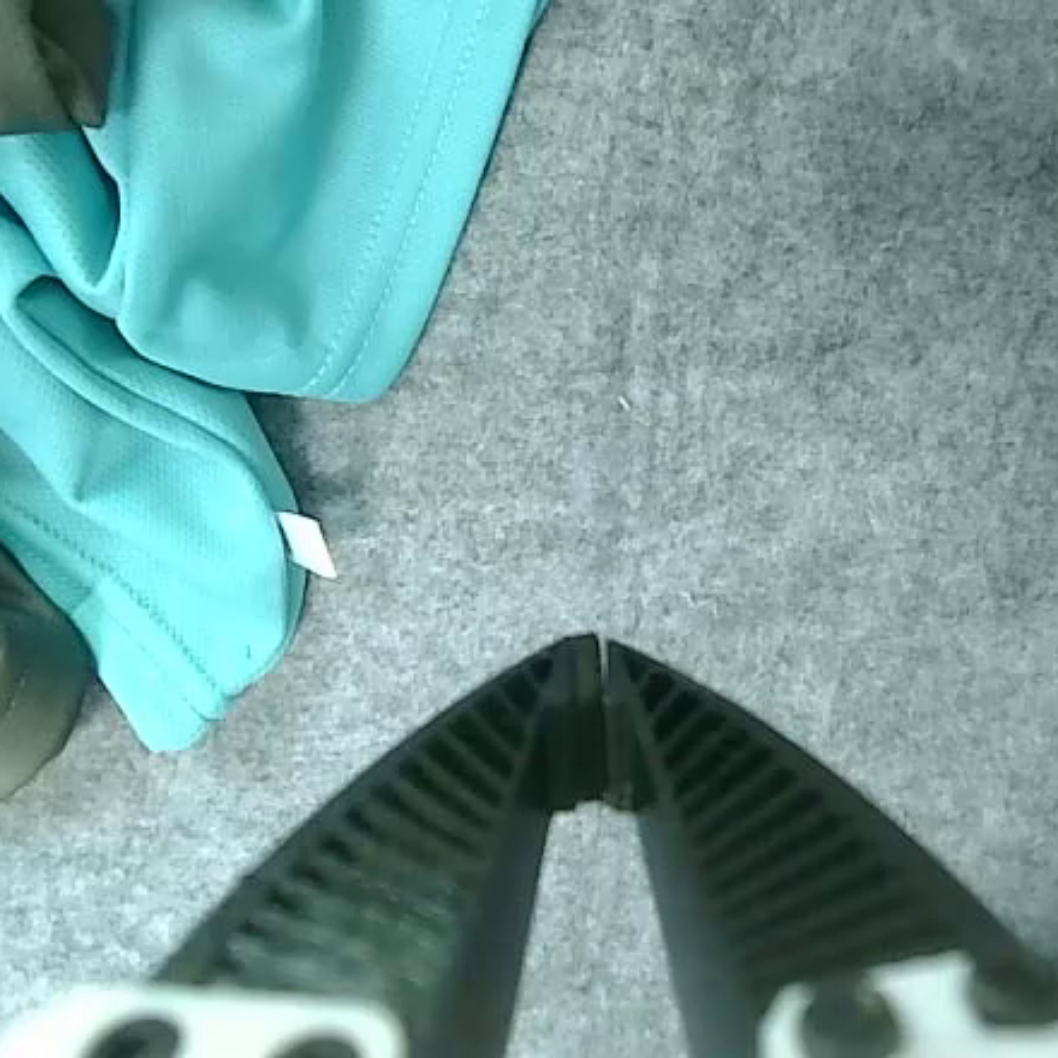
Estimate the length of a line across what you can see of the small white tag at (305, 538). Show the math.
Actual size ≈ 1.4 cm
Endpoints: (297, 516), (318, 575)
Size in pixels = √((318 - 297)² + (575 - 516)²) = 63 px
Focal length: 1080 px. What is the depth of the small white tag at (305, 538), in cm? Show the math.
Distance from the camera = focal length × actual size / size in pixels = 1080 × 1.4 / 63 = 24.0 cm
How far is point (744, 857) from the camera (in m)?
0.092
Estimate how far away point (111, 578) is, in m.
0.234
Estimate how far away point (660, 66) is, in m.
0.210
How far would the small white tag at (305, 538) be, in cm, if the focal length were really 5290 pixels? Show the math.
Distance from the camera = focal length × actual size / size in pixels = 5290 × 1.4 / 63 = 117.6 cm
